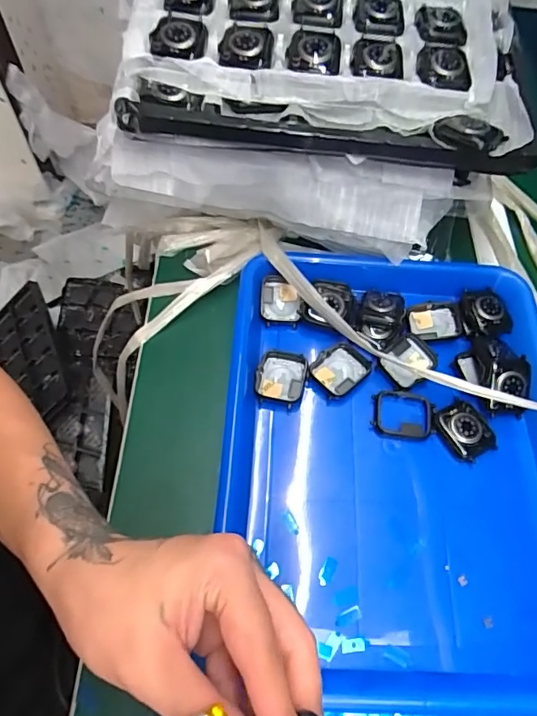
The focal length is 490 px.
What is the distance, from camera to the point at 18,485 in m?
0.263

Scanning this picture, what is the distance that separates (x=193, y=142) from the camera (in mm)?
367

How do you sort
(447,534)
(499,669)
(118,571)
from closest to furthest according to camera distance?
(118,571)
(499,669)
(447,534)

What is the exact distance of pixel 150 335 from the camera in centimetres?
41.9

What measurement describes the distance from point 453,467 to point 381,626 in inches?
4.88

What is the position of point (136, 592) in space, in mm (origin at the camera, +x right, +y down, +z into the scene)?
(-53, 97, 199)

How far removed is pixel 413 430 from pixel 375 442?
0.098ft

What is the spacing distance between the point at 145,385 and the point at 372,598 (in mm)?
246

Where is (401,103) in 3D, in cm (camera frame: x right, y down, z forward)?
(9.7, -17.7, 35.5)

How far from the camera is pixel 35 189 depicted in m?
1.379

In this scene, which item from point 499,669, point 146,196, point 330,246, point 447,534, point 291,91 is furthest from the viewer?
point 330,246

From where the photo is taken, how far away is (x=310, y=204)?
397 mm

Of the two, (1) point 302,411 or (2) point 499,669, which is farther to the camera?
(1) point 302,411

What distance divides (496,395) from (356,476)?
119 millimetres

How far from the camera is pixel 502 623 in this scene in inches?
11.66

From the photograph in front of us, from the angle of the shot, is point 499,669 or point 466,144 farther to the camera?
point 466,144

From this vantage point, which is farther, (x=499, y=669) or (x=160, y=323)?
(x=160, y=323)

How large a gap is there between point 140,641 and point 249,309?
0.280 m

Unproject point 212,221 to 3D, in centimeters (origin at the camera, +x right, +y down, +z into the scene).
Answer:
(-4.9, -12.3, 46.6)

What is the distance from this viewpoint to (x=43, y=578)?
220mm

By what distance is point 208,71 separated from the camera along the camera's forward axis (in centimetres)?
36.4

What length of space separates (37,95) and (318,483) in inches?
51.56

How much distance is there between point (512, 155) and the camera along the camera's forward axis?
0.349 m
